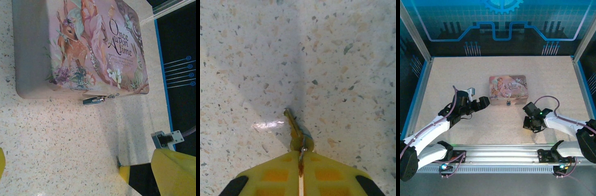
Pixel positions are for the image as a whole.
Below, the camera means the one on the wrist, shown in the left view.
offset to the tin at <79, 49>, gripper frame = 1 mm to the right, 38 mm up, 127 mm forward.
the padlock at <94, 99> fingertip range = 175 mm.
